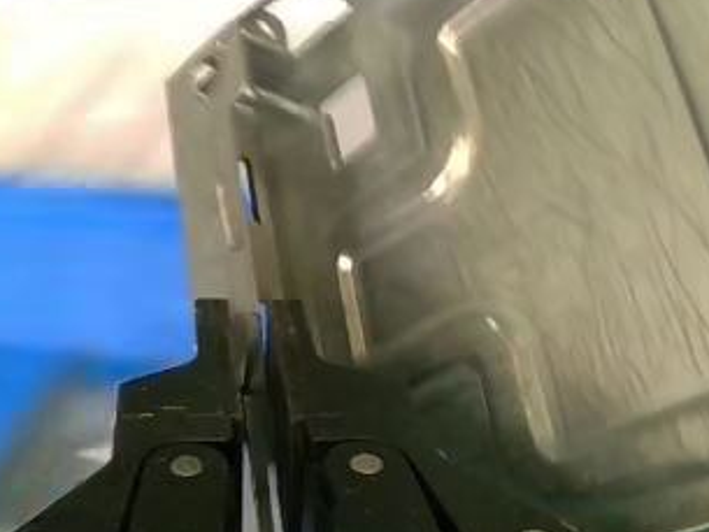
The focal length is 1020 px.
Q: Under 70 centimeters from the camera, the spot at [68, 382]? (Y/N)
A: Y
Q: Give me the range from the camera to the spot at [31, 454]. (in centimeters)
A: roughly 30.8 centimeters
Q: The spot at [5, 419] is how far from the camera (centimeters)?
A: roughly 31.9 centimeters
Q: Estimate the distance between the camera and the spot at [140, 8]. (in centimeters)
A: roughly 54.8 centimeters
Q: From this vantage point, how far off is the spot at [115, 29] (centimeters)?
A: roughly 53.4 centimeters
